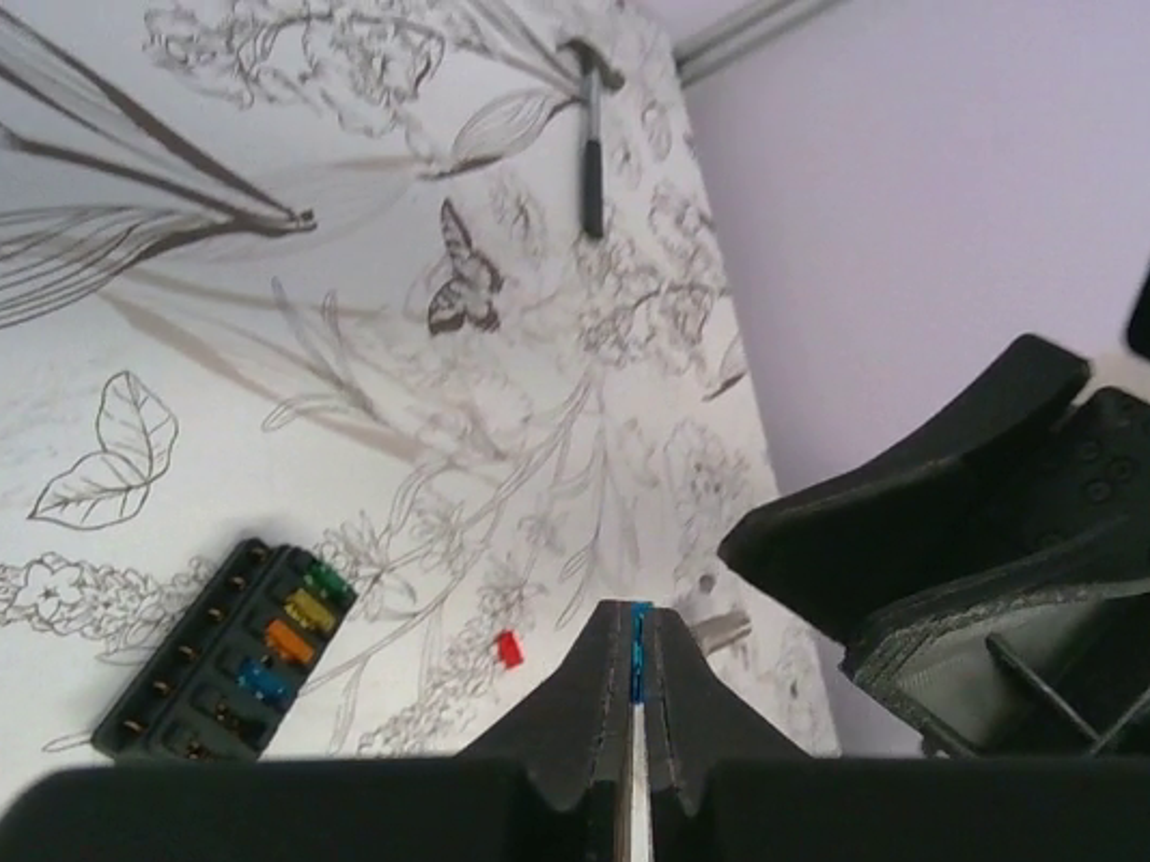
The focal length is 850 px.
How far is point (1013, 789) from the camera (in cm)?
3.4
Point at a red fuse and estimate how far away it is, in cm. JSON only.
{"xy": [507, 641], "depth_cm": 44.7}
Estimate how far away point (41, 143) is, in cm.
30.7
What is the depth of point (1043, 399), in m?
0.217
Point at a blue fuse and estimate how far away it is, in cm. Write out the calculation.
Location: (253, 677)
Opposite edges: (239, 667), (289, 700)
Size in the image = √((289 − 239)² + (700 − 667)²) = 60 px
True size ≈ 2.1 cm
Depth = focal length × true size / size in the image = 850 × 2.1 / 60 = 29.8 cm
